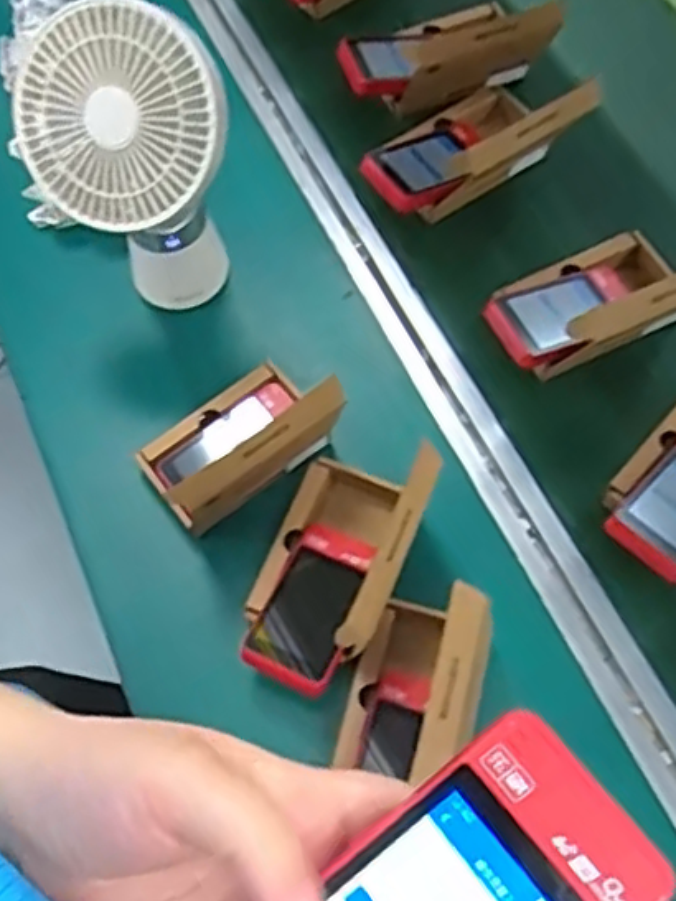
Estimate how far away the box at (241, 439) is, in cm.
68.5
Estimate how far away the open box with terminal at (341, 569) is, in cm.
63.7
